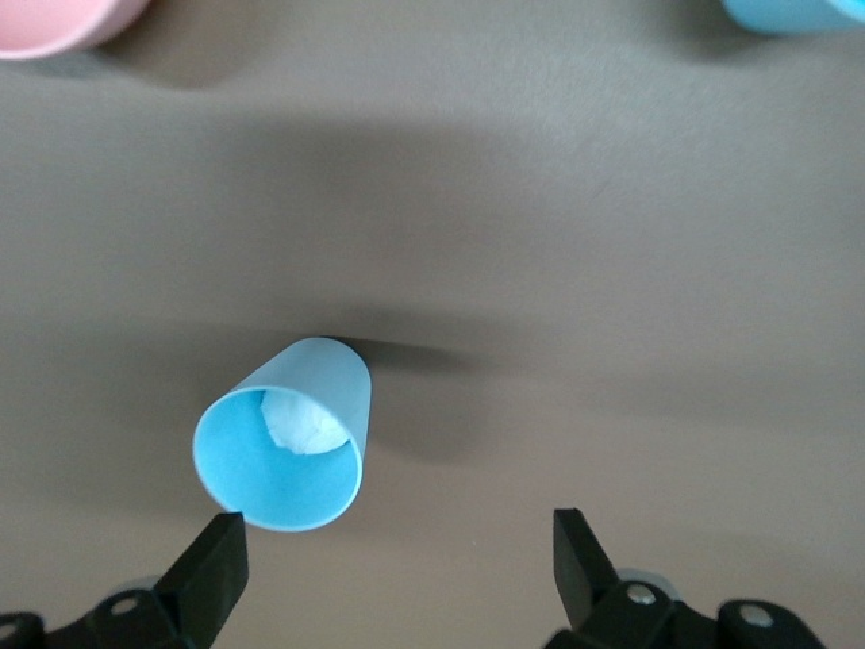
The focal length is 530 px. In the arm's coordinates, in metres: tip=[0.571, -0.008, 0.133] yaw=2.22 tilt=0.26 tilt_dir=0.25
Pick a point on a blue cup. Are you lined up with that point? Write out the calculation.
Blue cup: at (284, 490)
Spot straight below the gripper: (439, 345)
Offset right in the image ≈ -0.077 m
Offset up in the image ≈ -0.061 m
Image right, in the arm's axes = (cos(yaw), sin(yaw)) = (cos(2.22), sin(2.22)) = (-0.605, 0.797)
Image up, in the arm's axes = (-sin(yaw), cos(yaw)) = (-0.797, -0.605)
Move = offset right · image right + offset up · image up = -0.077 · (-0.605, 0.797) + (-0.061) · (-0.797, -0.605) = (0.095, -0.024) m
Target = tip + move = (0.571, -0.008) + (0.095, -0.024) = (0.666, -0.032) m
Length of the move = √(0.095² + (-0.024)²) = 0.098 m
Lined up (within 0.02 m)? 0.098 ≥ 0.02, so no
